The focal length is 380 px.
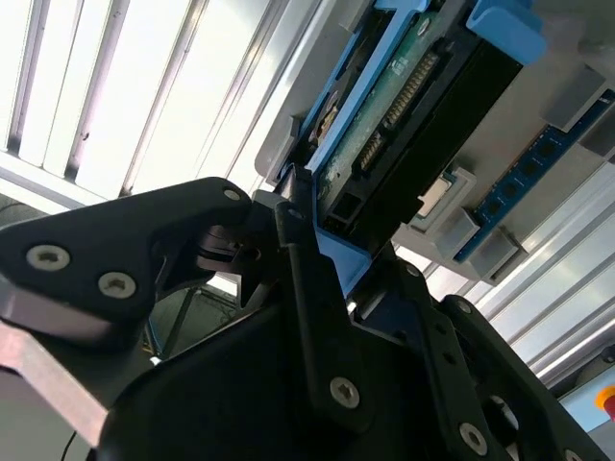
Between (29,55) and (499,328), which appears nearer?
(29,55)

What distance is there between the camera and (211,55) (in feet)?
0.770

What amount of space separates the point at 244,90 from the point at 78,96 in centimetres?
11.1

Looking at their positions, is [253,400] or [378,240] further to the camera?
[378,240]

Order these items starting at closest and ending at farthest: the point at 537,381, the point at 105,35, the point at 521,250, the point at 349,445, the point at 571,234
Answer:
1. the point at 349,445
2. the point at 537,381
3. the point at 105,35
4. the point at 521,250
5. the point at 571,234

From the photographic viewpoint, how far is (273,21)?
8.85 inches

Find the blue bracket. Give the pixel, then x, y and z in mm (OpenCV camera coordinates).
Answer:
[342, 257], at (12, 9, 120)

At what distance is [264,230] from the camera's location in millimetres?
112

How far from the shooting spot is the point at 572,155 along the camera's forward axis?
255 mm

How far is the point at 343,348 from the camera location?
0.073 meters

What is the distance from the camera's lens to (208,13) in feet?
0.732

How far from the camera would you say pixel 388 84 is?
0.389 feet

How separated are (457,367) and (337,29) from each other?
7.87 inches

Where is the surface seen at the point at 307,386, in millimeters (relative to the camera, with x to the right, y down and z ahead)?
(0, 26, 62)

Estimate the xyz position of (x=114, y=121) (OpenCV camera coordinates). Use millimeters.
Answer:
(-130, -73, 257)

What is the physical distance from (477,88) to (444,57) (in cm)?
1.2

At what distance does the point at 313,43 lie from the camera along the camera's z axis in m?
0.229

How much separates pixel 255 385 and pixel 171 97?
229mm
